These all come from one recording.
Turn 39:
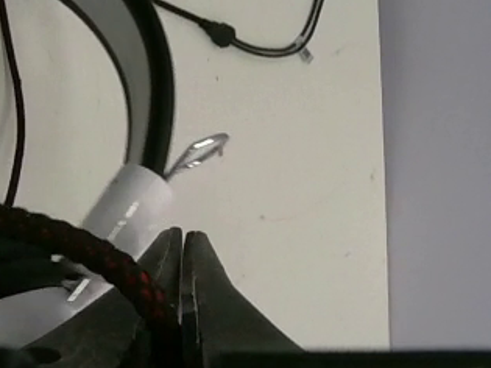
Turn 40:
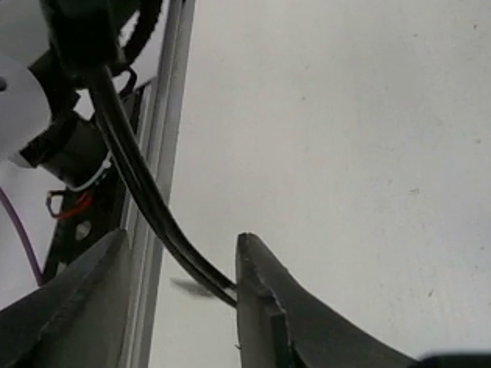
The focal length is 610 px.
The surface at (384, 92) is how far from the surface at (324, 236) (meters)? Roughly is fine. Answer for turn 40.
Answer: 0.11
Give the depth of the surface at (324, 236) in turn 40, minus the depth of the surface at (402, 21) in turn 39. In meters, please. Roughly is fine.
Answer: -0.20
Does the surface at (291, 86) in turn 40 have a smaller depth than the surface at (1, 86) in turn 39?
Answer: No.
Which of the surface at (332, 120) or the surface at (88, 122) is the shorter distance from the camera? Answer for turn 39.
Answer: surface at (88, 122)
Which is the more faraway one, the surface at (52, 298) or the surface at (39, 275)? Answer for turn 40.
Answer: surface at (39, 275)
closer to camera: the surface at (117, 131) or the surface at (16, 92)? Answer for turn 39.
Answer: surface at (16, 92)
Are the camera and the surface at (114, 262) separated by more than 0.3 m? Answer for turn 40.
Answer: No.
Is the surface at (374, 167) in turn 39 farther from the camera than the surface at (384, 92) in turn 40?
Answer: Yes.
